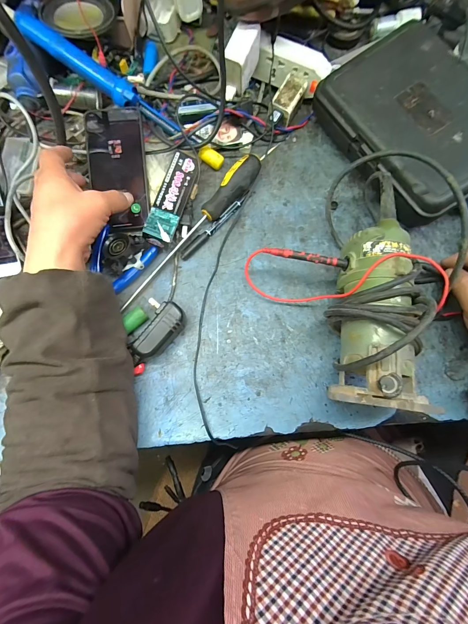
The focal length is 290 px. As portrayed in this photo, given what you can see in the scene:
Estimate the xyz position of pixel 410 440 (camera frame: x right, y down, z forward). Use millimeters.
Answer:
(326, 237, 529)

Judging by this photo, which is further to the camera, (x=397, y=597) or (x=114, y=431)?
(x=114, y=431)

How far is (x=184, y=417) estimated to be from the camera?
34.0 centimetres

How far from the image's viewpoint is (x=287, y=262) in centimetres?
38.6

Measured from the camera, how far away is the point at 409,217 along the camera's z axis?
36.6 centimetres

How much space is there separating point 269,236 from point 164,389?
9.58 inches

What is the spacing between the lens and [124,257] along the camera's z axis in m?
0.354

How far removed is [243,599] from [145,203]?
1.330 ft

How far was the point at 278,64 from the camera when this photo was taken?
0.407 metres

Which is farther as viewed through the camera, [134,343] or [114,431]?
[134,343]

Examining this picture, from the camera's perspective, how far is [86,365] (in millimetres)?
268

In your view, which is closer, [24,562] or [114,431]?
[24,562]

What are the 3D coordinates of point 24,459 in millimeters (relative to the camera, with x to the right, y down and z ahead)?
(-178, 126, 244)

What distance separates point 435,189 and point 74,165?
18.76 inches

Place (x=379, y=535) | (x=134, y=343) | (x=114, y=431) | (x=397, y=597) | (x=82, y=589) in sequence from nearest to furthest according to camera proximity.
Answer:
(x=397, y=597)
(x=82, y=589)
(x=379, y=535)
(x=114, y=431)
(x=134, y=343)

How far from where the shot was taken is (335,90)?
1.209 feet

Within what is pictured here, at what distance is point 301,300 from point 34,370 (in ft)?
0.972

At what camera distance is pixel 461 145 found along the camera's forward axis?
0.340 m

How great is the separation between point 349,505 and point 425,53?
0.523m

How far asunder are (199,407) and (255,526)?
0.453ft

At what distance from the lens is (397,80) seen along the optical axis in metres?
0.361

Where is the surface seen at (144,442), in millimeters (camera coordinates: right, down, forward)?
(-104, 152, 333)

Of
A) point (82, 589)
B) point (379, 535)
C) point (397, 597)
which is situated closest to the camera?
point (397, 597)
